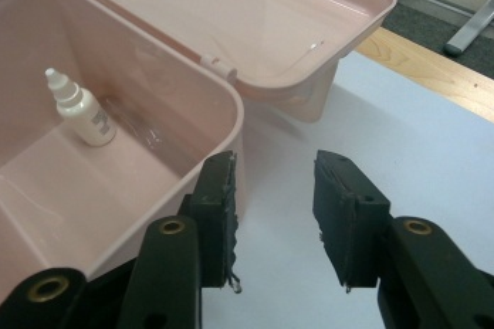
Q1. At which pixel can you see the glossy pink plastic box, and how far away, in mm?
A1. [112, 202], 263mm

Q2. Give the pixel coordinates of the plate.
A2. I can't tell, because I don't see any plate.

Q3. Can you see a wooden table? Write 1 for yes and 0 for no.
A3. 1

Q4. Do you know how wide the smooth white plastic bottle is in mm?
A4. Roughly 29mm.

